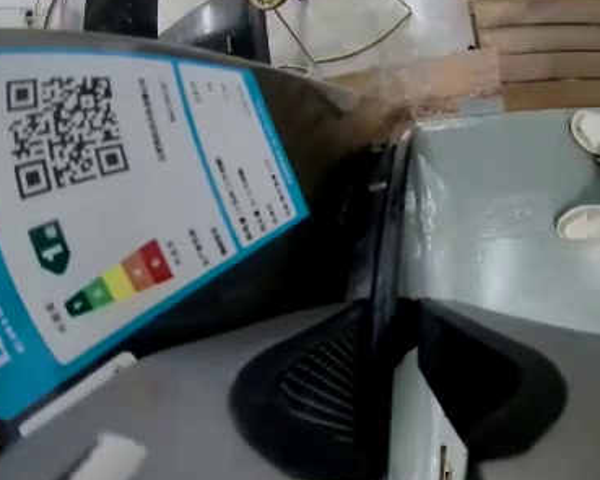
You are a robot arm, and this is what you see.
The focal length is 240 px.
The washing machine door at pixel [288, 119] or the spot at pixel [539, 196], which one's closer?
The washing machine door at pixel [288, 119].
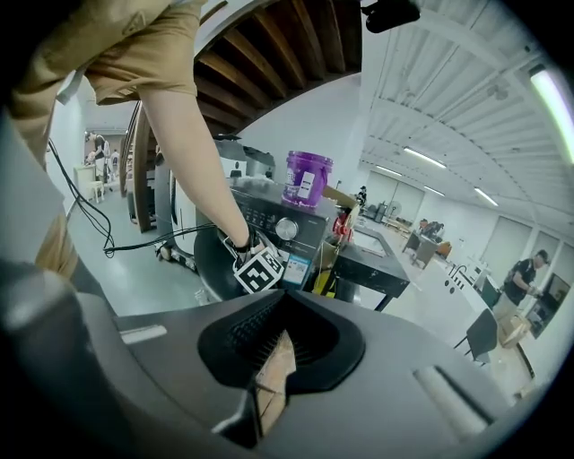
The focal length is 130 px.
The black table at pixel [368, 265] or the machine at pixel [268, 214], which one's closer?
The machine.
